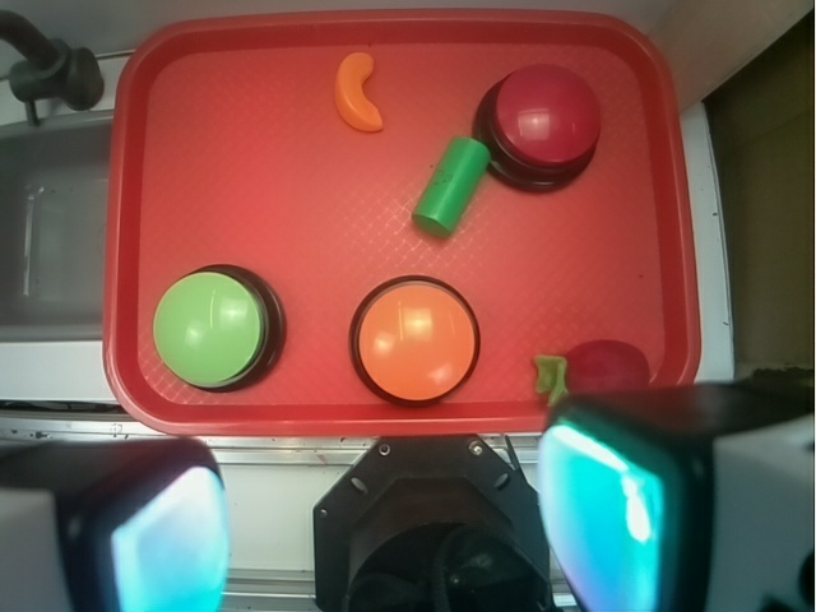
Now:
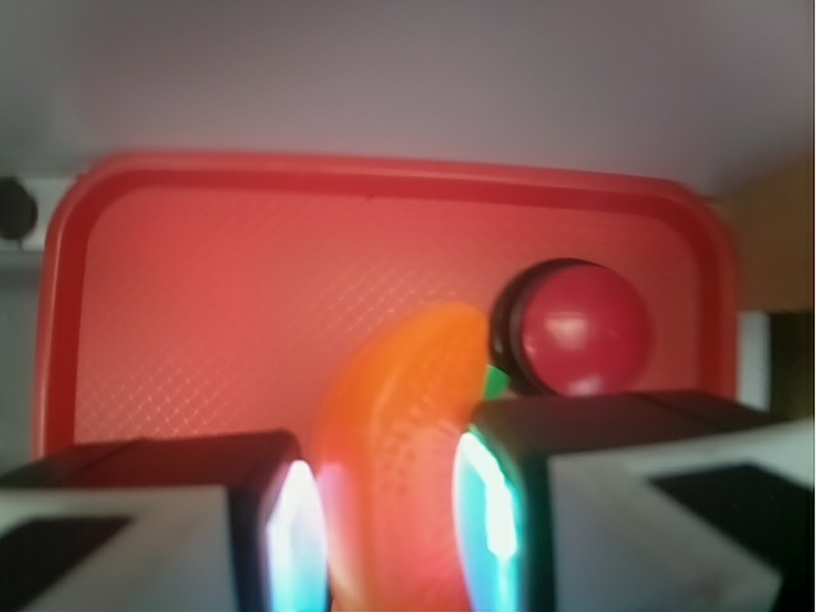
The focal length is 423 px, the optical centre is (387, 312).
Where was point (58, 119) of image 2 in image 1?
out of view
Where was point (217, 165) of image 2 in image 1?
[250, 25]
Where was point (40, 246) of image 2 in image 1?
[109, 106]
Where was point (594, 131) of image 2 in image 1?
out of view
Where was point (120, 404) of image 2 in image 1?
[181, 217]
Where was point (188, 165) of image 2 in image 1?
[227, 27]
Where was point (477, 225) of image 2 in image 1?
[457, 58]
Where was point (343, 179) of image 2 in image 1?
[348, 28]
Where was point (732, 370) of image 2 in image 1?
[677, 154]
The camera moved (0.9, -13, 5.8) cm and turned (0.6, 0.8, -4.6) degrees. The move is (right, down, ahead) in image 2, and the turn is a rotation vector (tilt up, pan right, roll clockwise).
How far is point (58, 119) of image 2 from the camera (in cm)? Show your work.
Match in image 1: out of view, so can't triangulate
Depth ≈ 19.9 cm
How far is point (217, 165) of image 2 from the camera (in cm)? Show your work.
Match in image 1: (250, 25)
Lens distortion: too large to triangulate
Depth ≈ 23.4 cm
